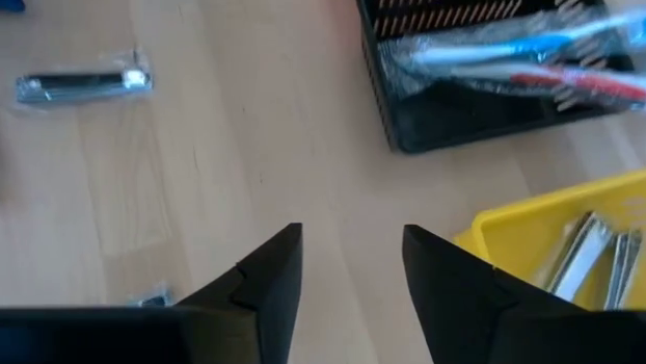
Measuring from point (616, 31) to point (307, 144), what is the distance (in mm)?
198

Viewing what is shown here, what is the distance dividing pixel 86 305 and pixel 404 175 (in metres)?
0.211

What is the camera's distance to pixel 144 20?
0.237 m

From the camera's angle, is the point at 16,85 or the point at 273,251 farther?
the point at 16,85

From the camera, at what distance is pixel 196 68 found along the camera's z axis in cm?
23.3

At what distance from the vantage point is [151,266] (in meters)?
0.203

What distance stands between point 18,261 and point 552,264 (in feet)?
1.089

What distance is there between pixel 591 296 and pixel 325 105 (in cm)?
21.6

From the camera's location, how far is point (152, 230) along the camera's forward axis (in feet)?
0.682

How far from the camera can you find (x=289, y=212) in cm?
21.8

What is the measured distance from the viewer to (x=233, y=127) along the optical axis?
0.743 feet

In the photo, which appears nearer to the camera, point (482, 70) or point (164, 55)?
point (482, 70)

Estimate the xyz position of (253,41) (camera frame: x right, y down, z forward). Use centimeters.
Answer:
(-5.0, -10.1, 24.1)

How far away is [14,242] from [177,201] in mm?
96

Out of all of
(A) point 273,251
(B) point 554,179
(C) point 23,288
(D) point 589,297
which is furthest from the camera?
(B) point 554,179

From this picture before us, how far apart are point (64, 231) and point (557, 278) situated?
0.310m

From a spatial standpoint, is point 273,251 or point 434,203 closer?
point 273,251

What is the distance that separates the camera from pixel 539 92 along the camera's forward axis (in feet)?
0.672

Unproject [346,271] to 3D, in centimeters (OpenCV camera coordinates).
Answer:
(1.5, 5.7, 21.3)

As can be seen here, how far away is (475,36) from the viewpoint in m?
0.209

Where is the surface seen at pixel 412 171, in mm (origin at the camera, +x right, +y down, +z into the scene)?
(62, -7, 231)

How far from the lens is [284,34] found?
0.244 meters

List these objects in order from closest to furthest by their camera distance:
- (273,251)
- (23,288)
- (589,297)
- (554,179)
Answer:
(273,251) < (23,288) < (589,297) < (554,179)
